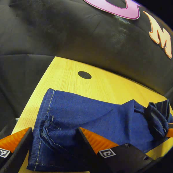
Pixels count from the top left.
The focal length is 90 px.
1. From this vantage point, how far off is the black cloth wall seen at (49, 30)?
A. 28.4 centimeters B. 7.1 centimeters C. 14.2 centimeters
A.
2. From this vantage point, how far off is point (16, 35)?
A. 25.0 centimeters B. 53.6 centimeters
A.
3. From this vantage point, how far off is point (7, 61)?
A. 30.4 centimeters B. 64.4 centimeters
A.
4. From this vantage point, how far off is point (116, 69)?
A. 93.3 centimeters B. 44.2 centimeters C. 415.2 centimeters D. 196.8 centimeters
B.
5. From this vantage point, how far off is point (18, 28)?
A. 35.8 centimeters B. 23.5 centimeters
B.
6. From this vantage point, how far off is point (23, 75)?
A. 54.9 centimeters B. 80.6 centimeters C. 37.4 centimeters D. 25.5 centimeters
C.
